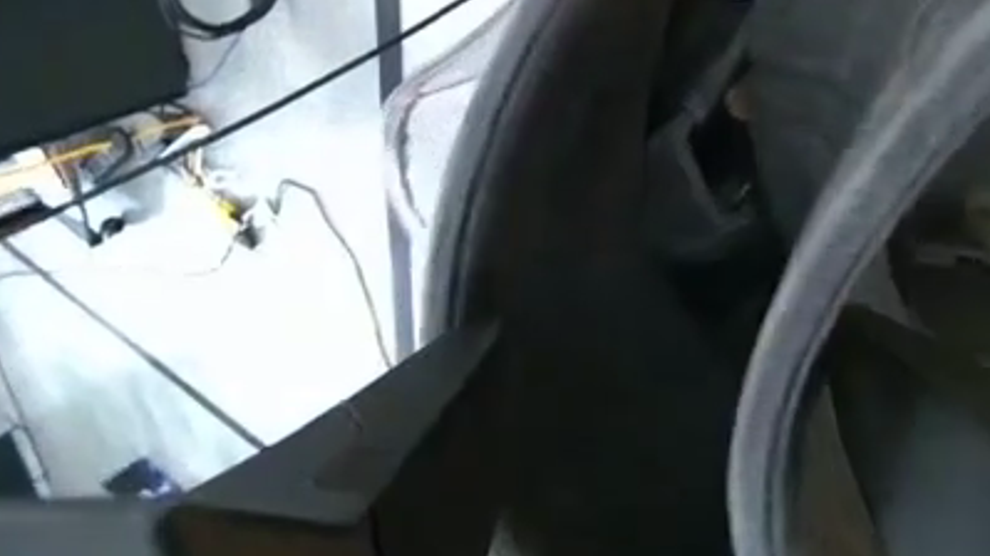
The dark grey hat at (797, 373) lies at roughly 8.2 cm from the camera.
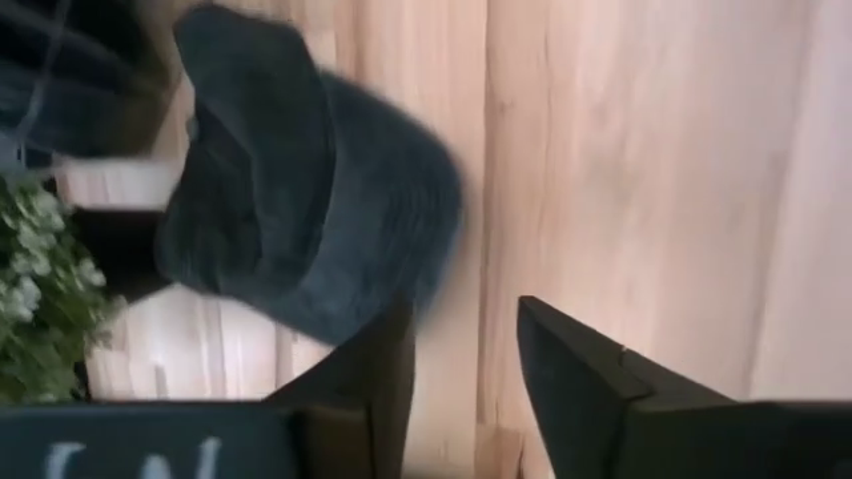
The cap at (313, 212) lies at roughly 23.5 cm from the camera.
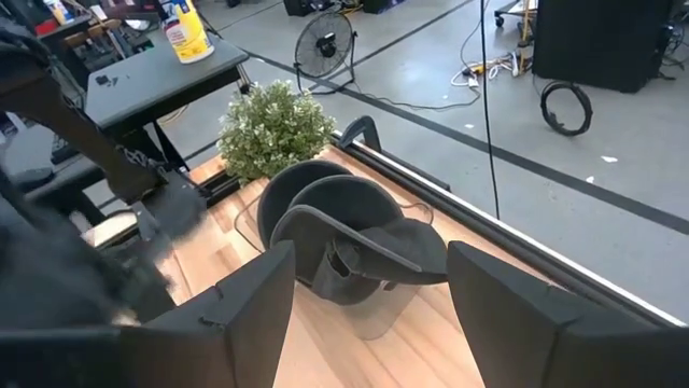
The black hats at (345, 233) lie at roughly 33.9 cm from the camera.
